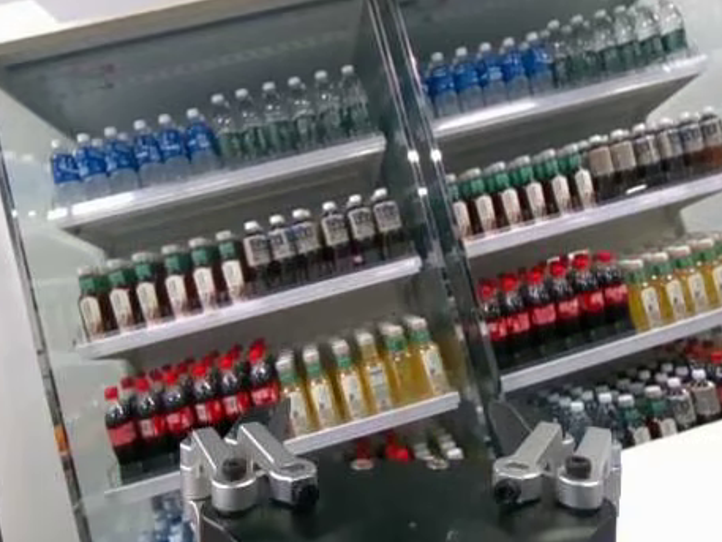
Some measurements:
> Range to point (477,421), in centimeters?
124.7cm
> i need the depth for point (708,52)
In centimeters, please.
149.2cm
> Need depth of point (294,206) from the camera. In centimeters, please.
159.1cm
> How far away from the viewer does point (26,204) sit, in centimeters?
125.0cm
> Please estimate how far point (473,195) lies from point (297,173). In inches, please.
18.6in
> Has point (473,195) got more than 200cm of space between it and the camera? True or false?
false
